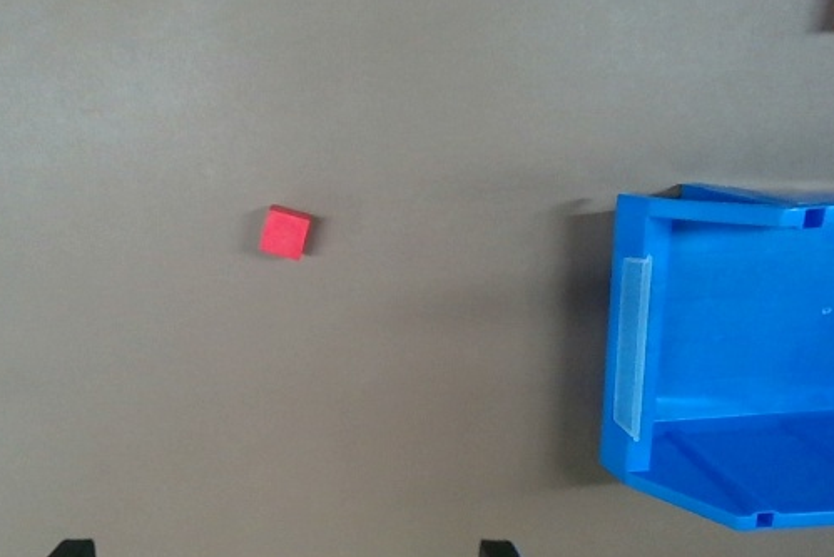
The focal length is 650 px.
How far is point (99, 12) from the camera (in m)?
0.50
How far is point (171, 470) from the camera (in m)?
0.62
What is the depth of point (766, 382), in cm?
58.8
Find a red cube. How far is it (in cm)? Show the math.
Location: (284, 231)
Endpoints: (279, 254), (291, 209)
Size in the image = √((291 − 279)² + (254 − 209)²) = 47 px
Real size ≈ 3.9 cm
Depth = focal length × real size / size in the image = 650 × 3.9 / 47 = 53.9 cm
